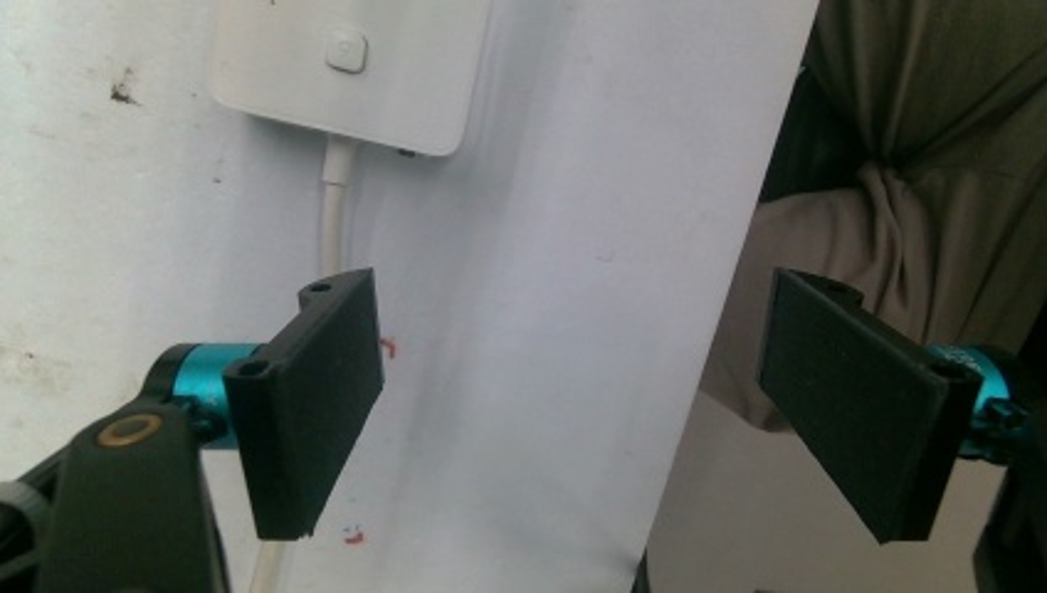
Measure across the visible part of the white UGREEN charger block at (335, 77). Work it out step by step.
True span ≈ 8.5 cm
Edge pixels: (213, 77), (475, 77)
Apparent span = 475 - 213 = 262 px
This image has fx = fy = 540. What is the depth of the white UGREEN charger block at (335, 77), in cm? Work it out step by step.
Depth = focal length · true span / apparent span = 540 · 8.5 / 262 = 17.5 cm
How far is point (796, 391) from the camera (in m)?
0.10
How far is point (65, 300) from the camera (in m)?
0.21
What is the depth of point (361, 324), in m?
0.10
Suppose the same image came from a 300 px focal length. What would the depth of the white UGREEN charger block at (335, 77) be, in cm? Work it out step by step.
Depth = focal length · true span / apparent span = 300 · 8.5 / 262 = 9.7 cm
